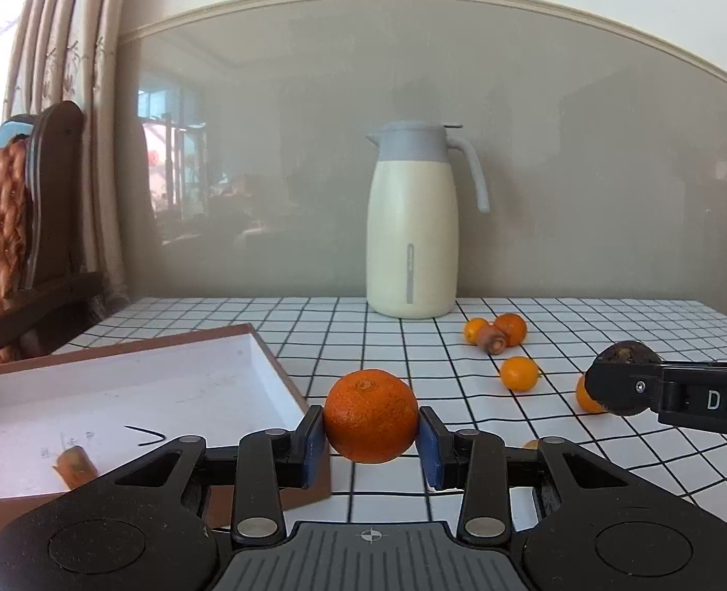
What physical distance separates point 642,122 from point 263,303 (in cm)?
79.2

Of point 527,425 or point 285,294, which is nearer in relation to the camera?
point 527,425

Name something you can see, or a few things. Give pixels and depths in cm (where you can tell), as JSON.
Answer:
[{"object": "dark fruit", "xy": [632, 351], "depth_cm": 15.8}, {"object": "open white-lined box", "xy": [128, 394], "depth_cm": 31.7}, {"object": "big orange mandarin", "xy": [371, 415], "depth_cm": 13.0}, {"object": "cream thermos jug", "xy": [412, 223], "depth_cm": 50.3}, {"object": "wooden chair", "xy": [19, 213]}]

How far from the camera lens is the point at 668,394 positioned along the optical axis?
9.8 centimetres

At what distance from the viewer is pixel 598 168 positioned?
23.37 inches

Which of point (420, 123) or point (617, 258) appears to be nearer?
point (420, 123)

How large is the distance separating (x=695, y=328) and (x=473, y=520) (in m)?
0.67

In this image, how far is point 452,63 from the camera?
568mm

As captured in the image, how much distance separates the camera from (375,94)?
59.0 cm

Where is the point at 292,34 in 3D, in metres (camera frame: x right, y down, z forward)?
(-0.127, -0.464, 0.565)

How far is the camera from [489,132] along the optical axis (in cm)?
59.5

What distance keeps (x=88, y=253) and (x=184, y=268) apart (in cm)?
20.9

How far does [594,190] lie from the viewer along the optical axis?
1.984 ft

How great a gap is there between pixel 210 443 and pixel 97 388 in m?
0.16

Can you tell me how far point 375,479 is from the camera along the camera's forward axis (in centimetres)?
23.4

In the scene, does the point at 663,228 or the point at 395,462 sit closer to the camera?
the point at 395,462

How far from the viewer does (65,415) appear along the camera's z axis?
0.887 ft

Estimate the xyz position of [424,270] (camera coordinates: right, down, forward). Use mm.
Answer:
(81, -34, 514)
